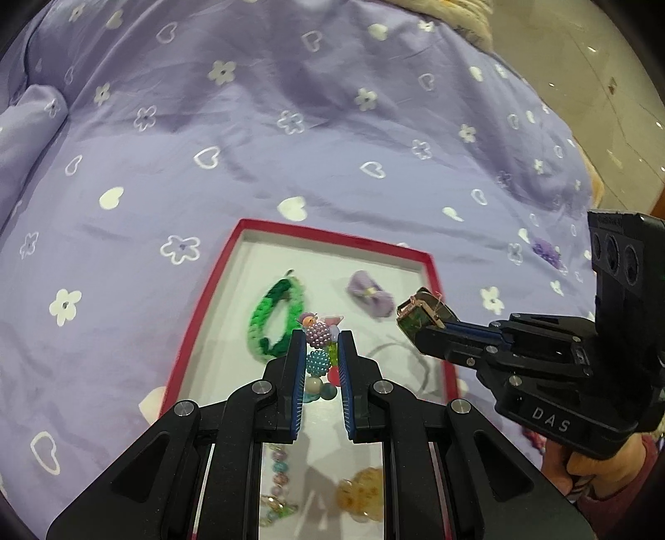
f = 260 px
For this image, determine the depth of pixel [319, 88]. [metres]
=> 0.329 m
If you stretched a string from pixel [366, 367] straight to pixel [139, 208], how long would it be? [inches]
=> 11.6 in
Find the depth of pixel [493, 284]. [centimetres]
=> 29.7 cm
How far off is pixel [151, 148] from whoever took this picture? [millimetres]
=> 280 mm
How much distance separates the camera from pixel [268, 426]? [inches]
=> 2.6 in
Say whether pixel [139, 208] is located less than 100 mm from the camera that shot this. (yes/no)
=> no
